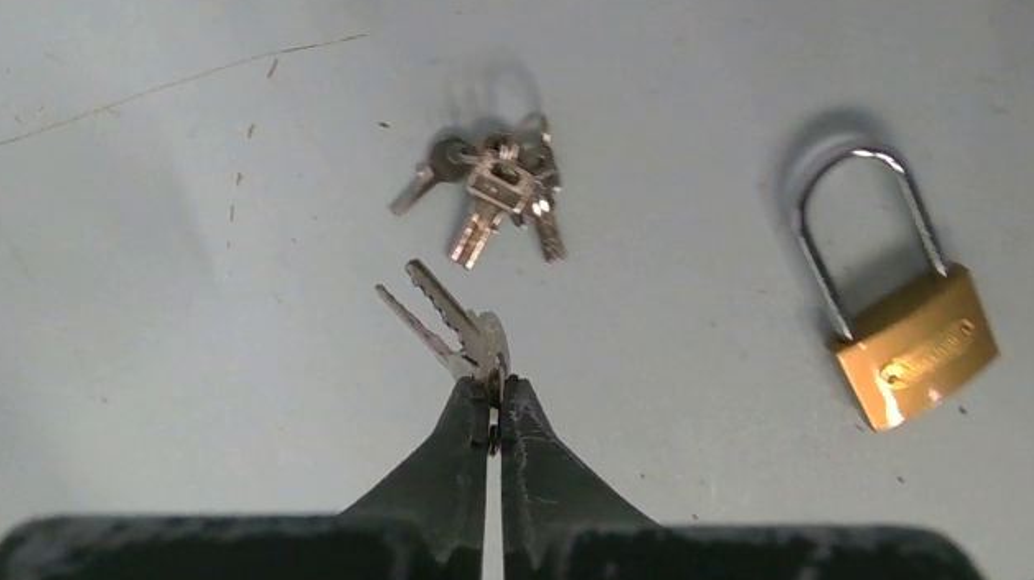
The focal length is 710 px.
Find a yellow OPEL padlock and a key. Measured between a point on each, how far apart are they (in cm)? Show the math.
Yellow OPEL padlock: at (914, 345), depth ≈ 26.0 cm
Key: at (498, 181), depth ≈ 22.1 cm
Offset across the image ≈ 16.2 cm
Depth offset = 26.0 − 22.1 = 3.9 cm
Straight-line distance = √(offset across the image² + depth offset²) = √(16.2² + 3.9²) = 16.7 cm
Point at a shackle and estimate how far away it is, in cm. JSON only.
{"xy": [862, 148], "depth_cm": 24.4}
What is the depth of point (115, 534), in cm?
3.4
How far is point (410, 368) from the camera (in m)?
0.25
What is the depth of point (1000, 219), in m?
0.26
